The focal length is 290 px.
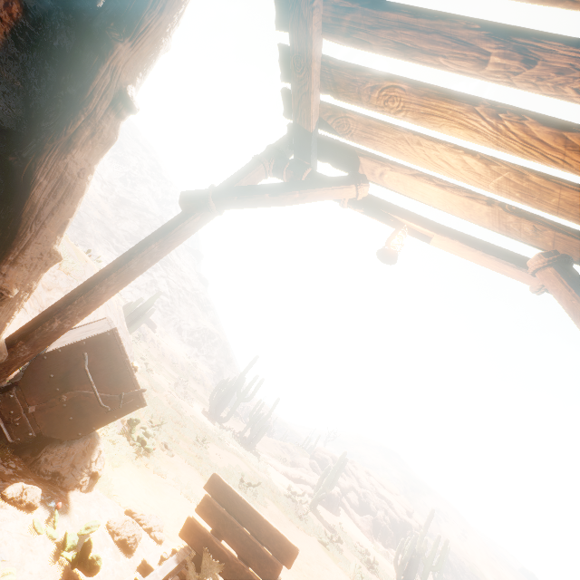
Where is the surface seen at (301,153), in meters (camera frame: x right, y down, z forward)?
(0.14, -1.74, 3.71)

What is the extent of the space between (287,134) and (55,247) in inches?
116

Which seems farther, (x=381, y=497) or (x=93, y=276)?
(x=381, y=497)

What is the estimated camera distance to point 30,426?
2.87m

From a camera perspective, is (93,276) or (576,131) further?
(93,276)

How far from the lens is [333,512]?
69.7 ft

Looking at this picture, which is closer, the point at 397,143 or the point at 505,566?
the point at 397,143

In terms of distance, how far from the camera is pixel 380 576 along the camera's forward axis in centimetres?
1276

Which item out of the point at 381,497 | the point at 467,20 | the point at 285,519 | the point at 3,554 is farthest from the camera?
the point at 381,497

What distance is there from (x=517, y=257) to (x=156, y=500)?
639 centimetres

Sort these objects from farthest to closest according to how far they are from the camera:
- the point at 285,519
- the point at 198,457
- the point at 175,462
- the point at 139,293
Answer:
the point at 139,293 > the point at 285,519 > the point at 198,457 > the point at 175,462

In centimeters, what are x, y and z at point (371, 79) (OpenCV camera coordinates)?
(76, -197, 271)

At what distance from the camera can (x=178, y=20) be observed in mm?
1997

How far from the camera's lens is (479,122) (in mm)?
2469

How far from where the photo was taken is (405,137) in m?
2.94

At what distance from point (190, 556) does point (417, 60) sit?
5.16 meters

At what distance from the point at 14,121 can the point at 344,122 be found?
282 cm

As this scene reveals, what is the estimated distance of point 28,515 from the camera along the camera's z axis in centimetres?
225

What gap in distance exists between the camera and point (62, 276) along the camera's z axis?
15.8 feet

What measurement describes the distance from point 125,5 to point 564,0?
265 cm

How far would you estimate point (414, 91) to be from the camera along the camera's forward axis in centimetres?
258

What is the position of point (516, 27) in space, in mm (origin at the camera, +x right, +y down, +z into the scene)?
(1537, -1784, 1972)

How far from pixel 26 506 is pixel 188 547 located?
5.40 feet
